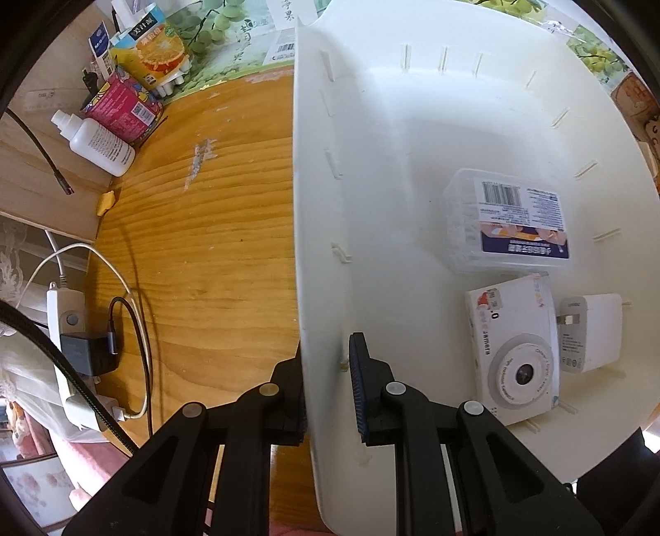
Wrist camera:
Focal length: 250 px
<question>Distance of point <189, 367> from the lens? Tell me briefly.</question>
<answer>The camera sees point <189, 367> at a depth of 17.1 centimeters.</answer>
<question>How far do you reckon point <261, 257> is from point <386, 247>? Tell me briefly.</question>
<answer>Going straight from point <261, 257> to point <386, 247> covers 8.5 centimeters.</answer>
<question>Pick the nearer of point <474, 273> and point <359, 174>. Tell me briefly.</question>
<answer>Between point <474, 273> and point <359, 174>, the one that comes first in depth is point <474, 273>.</answer>
<question>Depth-wise, which is further back, point <518, 297> or point <261, 257>? Tell me briefly.</question>
<answer>Between point <518, 297> and point <261, 257>, the more distant from the lens is point <261, 257>.</answer>
<question>Roughly how far is point <474, 273> from point <390, 467> in the actual scene? Tell me briefly.</question>
<answer>Going straight from point <474, 273> to point <390, 467> covers 13.7 centimeters.</answer>
